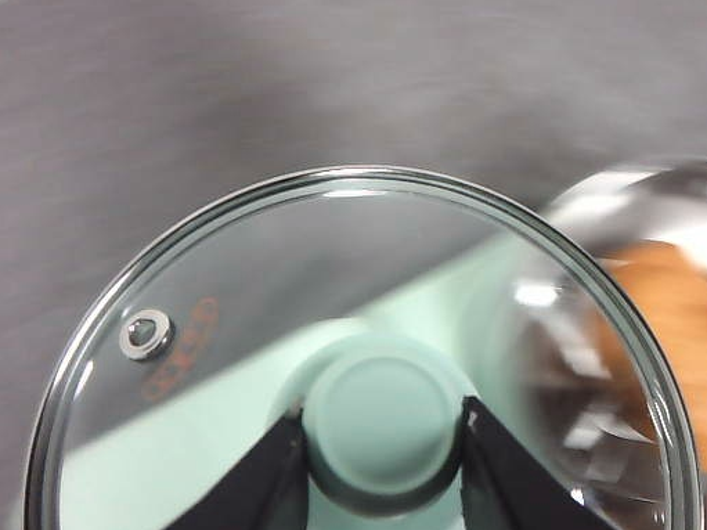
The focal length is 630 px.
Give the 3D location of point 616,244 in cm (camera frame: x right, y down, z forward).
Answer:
(10.3, -0.8, 24.2)

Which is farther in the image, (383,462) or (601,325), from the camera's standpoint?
(601,325)

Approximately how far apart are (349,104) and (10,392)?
260 mm

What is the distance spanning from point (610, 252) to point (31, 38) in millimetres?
386

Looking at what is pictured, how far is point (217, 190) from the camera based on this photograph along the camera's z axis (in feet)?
1.283

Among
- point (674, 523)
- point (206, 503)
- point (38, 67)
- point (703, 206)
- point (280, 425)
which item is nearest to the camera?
point (206, 503)

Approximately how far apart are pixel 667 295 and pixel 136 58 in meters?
0.350

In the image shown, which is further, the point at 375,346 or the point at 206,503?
the point at 375,346

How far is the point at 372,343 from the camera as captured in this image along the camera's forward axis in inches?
4.59

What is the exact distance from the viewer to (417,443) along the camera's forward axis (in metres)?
0.107

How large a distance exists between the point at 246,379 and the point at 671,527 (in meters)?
0.110

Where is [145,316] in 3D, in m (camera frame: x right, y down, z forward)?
(-0.052, 0.013, 0.160)

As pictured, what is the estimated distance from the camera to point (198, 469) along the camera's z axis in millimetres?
157

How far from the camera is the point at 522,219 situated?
0.172 meters

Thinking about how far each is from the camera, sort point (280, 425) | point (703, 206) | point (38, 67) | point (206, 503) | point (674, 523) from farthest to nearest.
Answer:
point (38, 67) > point (703, 206) > point (674, 523) > point (280, 425) > point (206, 503)

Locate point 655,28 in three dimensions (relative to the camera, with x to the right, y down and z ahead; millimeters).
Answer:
(212, -166, 435)

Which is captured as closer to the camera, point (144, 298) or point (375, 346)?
point (375, 346)

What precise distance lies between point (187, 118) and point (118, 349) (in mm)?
277

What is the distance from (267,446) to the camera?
10.3 cm

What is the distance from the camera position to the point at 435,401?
0.110 m

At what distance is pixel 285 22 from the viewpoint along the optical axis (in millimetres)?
430

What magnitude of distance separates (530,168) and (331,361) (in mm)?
315

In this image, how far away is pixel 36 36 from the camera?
424mm
